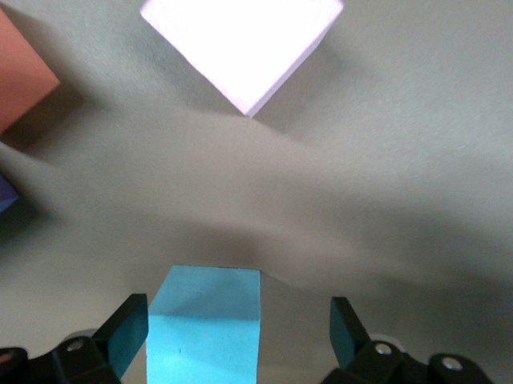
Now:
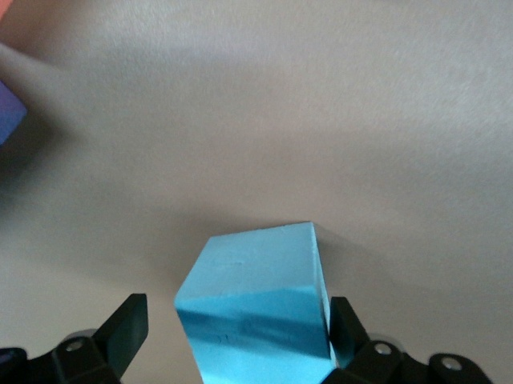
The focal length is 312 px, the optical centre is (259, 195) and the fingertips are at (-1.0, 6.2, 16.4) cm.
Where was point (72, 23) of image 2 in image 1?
[70, 134]
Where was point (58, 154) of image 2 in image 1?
[41, 233]
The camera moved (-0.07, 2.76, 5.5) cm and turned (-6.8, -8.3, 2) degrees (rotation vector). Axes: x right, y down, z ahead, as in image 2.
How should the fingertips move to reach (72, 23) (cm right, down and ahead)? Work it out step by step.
Match in image 1: (70, 134)
Lens distortion: small
With the camera's turn undone = (70, 134) rotated by (6.8, 8.3, -2) degrees = (120, 106)
Disparity in y = 106 - 23 = 83 px
Pixels from centre = 106 - 195 = -89 px
Depth = (focal length × move down - pixels from centre × move ahead) / disparity = (312 × 2.76 - (-89) × 5.5) / 83 = (861.12 - (-489.5)) / 83 = 1350.62 / 83 = 16.3 cm
Right of the camera ≈ -9.9 cm
Down from the camera ≈ -9.1 cm
Offset = (right, down, depth) - fingertips = (-9.9, -9.1, 16.3) - (-1.0, 6.2, 16.4) = (-8.9, -15.3, -0.1) cm
Is that point where the fingertips would close? no
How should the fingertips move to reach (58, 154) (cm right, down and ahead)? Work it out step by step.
Match in image 1: (41, 233)
Lens distortion: small
With the camera's turn undone = (41, 233) rotated by (6.8, 8.3, -2) degrees = (105, 200)
Disparity in x = 105 - 58 = 47 px
Pixels from centre = 105 - 259 = -154 px
Depth = (focal length × move right - pixels from centre × move ahead) / disparity = (312 × (-0.07) - (-154) × 5.5) / 47 = (-21.84 - (-847)) / 47 = 825.16 / 47 = 17.6 cm
Right of the camera ≈ -11.5 cm
Down from the camera ≈ -2.3 cm
Offset = (right, down, depth) - fingertips = (-11.5, -2.3, 17.6) - (-1.0, 6.2, 16.4) = (-10.5, -8.5, 1.2) cm
Is that point where the fingertips would close? no
